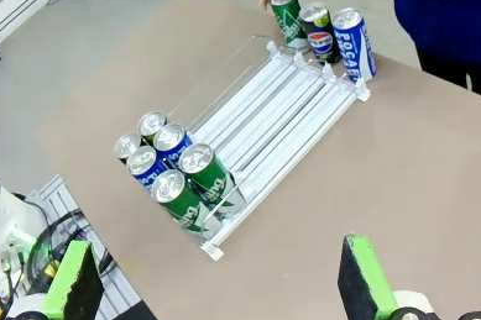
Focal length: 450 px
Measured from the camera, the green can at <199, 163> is 23.9 inches away.
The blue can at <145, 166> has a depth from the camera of 25.5 inches.
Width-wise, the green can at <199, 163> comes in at 2.0 inches.
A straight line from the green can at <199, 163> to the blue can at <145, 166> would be 3.7 inches long.
